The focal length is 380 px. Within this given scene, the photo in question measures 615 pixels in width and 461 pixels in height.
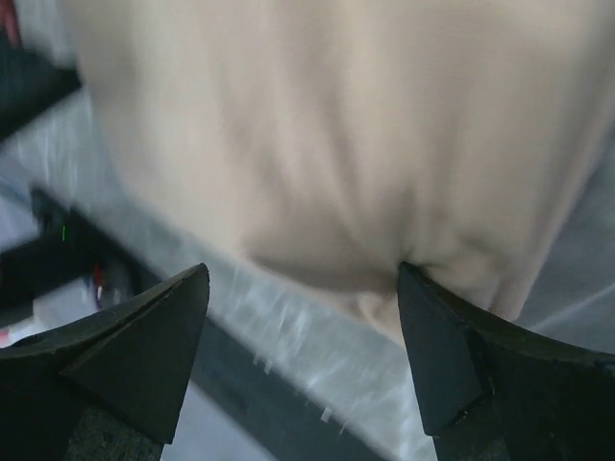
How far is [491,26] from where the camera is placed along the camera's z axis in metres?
0.10

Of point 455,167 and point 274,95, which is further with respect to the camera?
point 274,95

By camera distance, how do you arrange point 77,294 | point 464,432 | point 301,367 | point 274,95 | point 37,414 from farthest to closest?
point 77,294
point 301,367
point 274,95
point 464,432
point 37,414

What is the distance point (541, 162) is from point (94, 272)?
41.8cm

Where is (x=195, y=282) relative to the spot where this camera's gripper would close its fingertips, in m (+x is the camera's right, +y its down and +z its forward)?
(-0.037, 0.001, -0.017)

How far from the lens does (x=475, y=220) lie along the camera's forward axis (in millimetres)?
114

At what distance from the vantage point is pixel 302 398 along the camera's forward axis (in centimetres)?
26.1

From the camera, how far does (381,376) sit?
0.20m

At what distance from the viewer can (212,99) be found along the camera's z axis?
0.507 ft

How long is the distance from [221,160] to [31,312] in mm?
304

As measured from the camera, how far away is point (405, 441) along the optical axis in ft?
0.69

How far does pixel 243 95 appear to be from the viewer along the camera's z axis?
146 millimetres

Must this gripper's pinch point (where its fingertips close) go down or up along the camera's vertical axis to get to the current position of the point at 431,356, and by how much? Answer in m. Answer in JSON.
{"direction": "down", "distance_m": 0.017}

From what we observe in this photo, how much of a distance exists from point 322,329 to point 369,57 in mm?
150

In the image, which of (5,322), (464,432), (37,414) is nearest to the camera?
(37,414)

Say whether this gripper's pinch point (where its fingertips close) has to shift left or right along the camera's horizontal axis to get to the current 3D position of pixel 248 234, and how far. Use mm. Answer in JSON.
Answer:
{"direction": "left", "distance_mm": 25}

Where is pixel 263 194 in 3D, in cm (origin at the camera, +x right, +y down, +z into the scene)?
(-2.1, -1.4, 15.6)

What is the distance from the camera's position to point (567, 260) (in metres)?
0.12

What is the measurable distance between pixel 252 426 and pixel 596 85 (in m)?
0.34

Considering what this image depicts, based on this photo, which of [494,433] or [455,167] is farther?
[455,167]

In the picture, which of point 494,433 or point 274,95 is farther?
point 274,95

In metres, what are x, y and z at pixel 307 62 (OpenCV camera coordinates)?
(-0.003, -0.056, 0.128)

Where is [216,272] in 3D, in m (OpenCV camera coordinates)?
(-0.069, 0.030, 0.263)

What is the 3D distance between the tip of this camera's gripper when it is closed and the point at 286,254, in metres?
0.02

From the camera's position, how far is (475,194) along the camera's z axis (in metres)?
0.11

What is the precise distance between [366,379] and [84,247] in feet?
1.07

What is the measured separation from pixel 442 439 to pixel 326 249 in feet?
0.25
